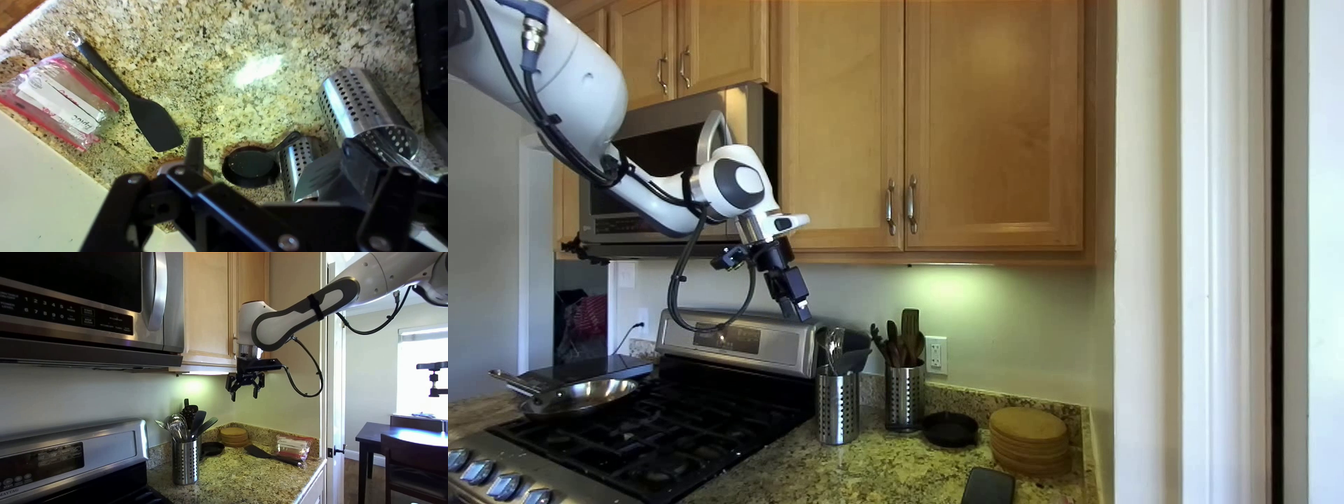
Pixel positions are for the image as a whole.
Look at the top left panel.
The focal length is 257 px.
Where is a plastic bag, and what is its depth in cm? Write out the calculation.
Pixel: (59, 101)
Edges: (42, 126), (79, 63)
Apparent size = √((79 - 42)² + (126 - 63)²) = 73 px
Real size ≈ 15.8 cm
Distance = focal length × real size / apparent size = 257 × 15.8 / 73 = 55.6 cm
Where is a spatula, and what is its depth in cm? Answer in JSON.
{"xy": [153, 122], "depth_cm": 63.9}
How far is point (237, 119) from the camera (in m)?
0.63
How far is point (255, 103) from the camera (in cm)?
59.2
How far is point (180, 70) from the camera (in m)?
0.55
